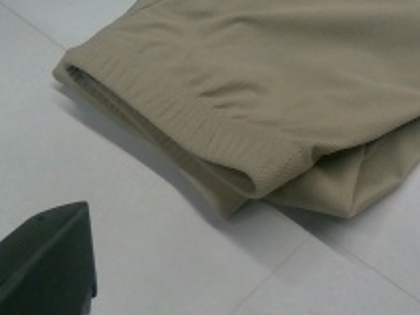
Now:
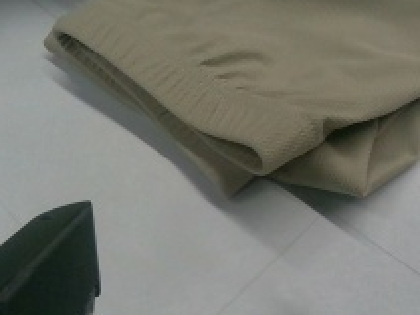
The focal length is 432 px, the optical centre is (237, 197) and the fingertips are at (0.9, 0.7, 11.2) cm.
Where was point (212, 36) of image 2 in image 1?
[211, 68]
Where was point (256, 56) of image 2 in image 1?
[251, 87]
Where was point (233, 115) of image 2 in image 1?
[230, 142]
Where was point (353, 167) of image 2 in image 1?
[341, 190]
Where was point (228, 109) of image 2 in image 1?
[225, 137]
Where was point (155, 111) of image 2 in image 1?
[157, 139]
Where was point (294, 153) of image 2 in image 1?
[284, 178]
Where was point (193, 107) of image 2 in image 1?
[192, 135]
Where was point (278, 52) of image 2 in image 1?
[271, 83]
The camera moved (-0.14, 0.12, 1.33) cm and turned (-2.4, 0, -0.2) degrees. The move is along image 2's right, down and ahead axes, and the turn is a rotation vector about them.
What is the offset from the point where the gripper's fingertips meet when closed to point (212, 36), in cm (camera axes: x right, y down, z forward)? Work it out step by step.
In image 1: (211, 68)
Lens distortion: small
Corrected for the turn = (211, 68) rotated by (2.4, 0, 0.2) degrees = (211, 48)
Parallax in y = 48 - 36 = 12 px
Pixels from centre = 48 - 197 = -149 px
Depth = (focal length * move down - pixels from centre * move ahead) / parallax = (432 * 0.12 - (-149) * 1.33) / 12 = (51.84 - (-198.17)) / 12 = 250.01 / 12 = 20.8 cm
Right of the camera = (x - centre x) * depth / focal length = (212 - 237) * 20.8 / 432 = -1.2 cm
Down from the camera = (y - centre y) * depth / focal length = (36 - 197) * 20.8 / 432 = -7.8 cm
From the fingertips = (right, down, depth) - fingertips = (-1.2, -7.8, 20.8) - (0.9, 0.7, 11.2) = (-2.1, -8.5, 9.6) cm
Between the fingers? no
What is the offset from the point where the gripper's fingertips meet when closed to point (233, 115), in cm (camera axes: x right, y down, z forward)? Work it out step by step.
In image 1: (230, 142)
Lens distortion: small
Corrected for the turn = (230, 142) rotated by (2.4, 0, 0.2) degrees = (230, 123)
Parallax in y = 123 - 115 = 8 px, too small to triangulate
Depth by eye: about 16.5 cm
Right of the camera = (x - centre x) * depth / focal length = (233 - 237) * 16.5 / 432 = -0.2 cm
Down from the camera = (y - centre y) * depth / focal length = (115 - 197) * 16.5 / 432 = -3.1 cm
From the fingertips = (right, down, depth) - fingertips = (-0.2, -3.1, 16.5) - (0.9, 0.7, 11.2) = (-1.1, -3.8, 5.3) cm
Between the fingers? no
